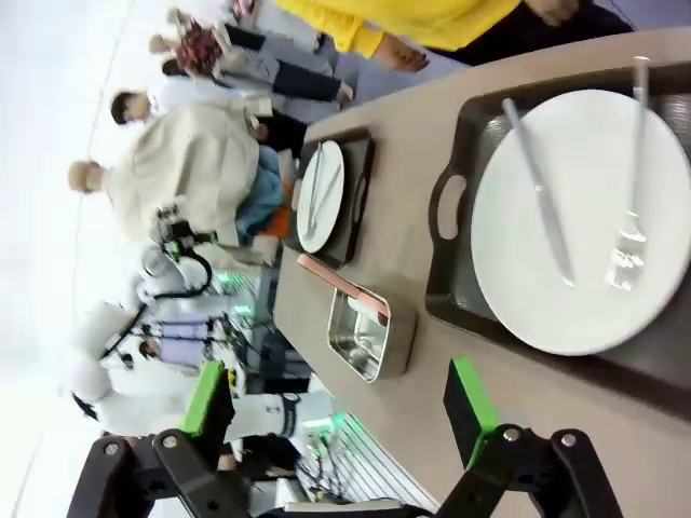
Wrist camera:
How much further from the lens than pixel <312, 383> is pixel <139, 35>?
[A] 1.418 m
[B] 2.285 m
B
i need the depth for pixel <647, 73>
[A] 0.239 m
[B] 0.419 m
A
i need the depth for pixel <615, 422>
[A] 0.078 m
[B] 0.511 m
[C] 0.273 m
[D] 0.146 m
C
